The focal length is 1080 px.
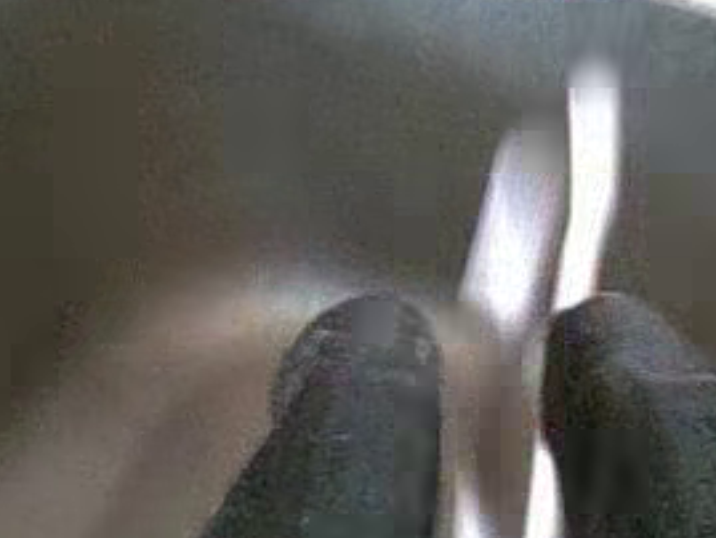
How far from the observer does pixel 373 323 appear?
0.287 feet

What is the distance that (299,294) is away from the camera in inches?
13.29

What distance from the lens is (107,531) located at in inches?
12.62

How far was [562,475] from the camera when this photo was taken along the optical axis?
0.278ft

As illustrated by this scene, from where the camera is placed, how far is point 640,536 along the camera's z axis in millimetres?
66

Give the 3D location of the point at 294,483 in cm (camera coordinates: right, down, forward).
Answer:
(-0.4, 1.3, 6.7)

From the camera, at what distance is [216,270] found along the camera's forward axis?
1.091 ft

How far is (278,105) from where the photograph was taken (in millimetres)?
291

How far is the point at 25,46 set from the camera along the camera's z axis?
0.28 meters

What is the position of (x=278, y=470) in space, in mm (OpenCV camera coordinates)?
(-5, 13, 69)

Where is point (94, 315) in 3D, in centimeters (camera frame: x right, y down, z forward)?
(-8.1, 1.4, 32.9)

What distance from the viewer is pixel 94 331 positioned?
0.33 meters
